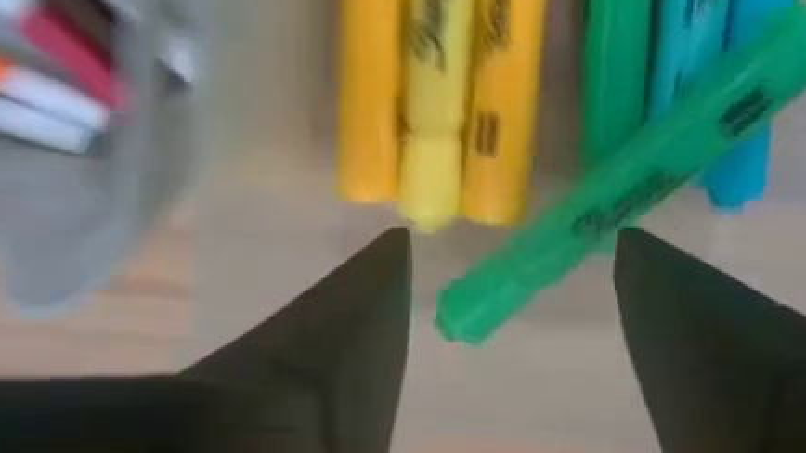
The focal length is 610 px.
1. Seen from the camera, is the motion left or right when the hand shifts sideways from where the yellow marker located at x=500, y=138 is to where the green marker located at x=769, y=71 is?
right
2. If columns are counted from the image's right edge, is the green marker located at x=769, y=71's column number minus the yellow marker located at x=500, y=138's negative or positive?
negative
